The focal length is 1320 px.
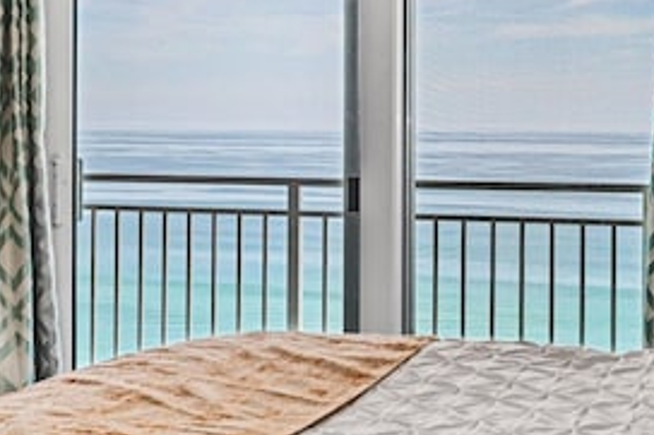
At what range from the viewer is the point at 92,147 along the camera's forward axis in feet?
15.4

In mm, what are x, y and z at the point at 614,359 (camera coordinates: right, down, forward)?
(576, 282, 2683)

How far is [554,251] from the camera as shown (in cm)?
471

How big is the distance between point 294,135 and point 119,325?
1223mm

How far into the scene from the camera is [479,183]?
4305 mm

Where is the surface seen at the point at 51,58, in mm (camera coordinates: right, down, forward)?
(-971, -559, 4618)

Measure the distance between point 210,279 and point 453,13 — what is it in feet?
5.12

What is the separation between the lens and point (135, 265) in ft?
16.9

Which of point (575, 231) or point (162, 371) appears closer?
point (162, 371)

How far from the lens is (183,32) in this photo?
178 inches

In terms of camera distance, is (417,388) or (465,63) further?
(465,63)

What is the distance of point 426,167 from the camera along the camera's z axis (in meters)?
4.31

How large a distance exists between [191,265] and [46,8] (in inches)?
45.3

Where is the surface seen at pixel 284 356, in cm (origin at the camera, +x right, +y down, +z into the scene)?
(-9, 28, 270)

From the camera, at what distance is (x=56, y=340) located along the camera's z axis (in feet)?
15.1

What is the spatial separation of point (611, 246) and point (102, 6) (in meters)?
1.94

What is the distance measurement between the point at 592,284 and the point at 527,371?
2231 mm

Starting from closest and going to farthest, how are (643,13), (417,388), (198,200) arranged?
(417,388), (643,13), (198,200)

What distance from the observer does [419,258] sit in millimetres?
4687

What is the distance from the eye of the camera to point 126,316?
17.3ft

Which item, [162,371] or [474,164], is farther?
[474,164]

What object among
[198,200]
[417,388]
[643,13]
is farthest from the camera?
[198,200]

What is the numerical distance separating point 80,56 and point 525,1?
1593mm
